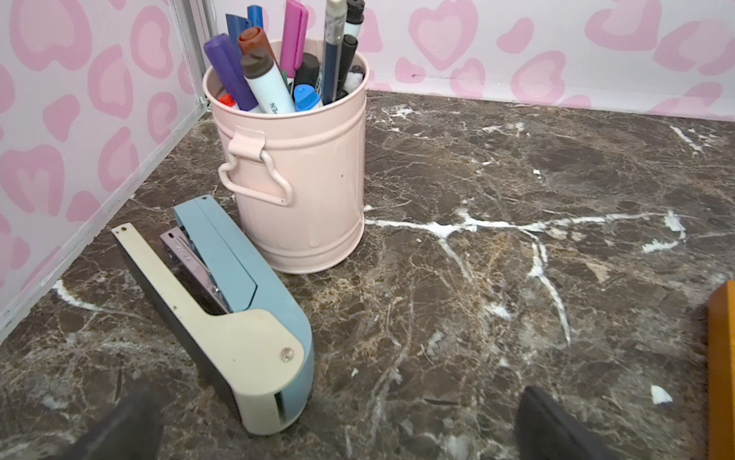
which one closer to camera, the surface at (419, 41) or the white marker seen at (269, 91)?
Closer: the white marker seen at (269, 91)
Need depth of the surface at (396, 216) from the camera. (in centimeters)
The depth is 29.3 cm.
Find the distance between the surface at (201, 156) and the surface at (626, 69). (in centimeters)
It comes to 45.2 cm.
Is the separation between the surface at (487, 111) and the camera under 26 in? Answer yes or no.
yes
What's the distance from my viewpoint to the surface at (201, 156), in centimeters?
33.5 cm from the camera.
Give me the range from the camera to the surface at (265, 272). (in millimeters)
Looks like 209 mm.
